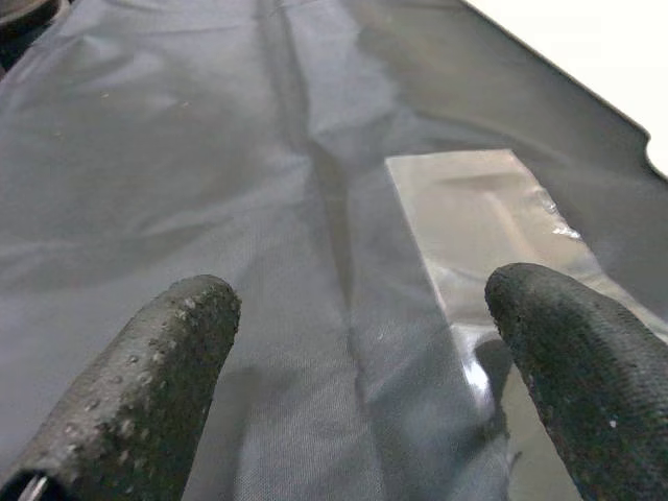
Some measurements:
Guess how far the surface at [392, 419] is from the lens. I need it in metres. 0.117 m
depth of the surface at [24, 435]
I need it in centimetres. 11.6 cm
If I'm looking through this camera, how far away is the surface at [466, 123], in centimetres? 21.9 cm
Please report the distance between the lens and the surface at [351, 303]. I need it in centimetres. 14.4 cm
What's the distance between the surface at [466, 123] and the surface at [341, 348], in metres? 0.145 m
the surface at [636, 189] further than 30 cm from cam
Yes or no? No
